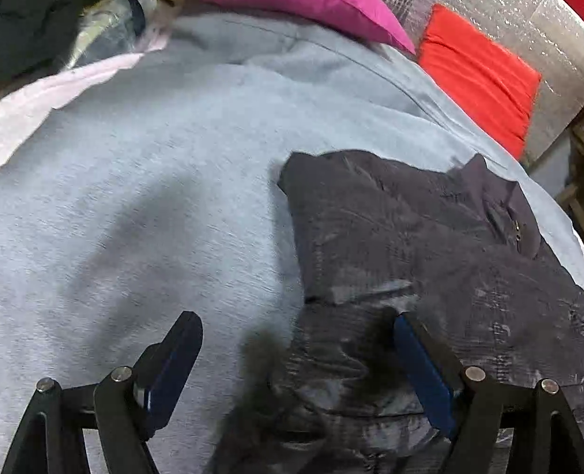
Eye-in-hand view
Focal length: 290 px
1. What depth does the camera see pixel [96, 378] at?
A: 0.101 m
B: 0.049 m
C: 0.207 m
A
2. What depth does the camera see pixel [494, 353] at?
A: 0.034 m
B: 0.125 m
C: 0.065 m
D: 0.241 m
B
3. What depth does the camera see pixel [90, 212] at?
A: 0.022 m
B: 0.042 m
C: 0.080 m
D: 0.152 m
D
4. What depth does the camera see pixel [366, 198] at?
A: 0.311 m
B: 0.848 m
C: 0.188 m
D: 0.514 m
C
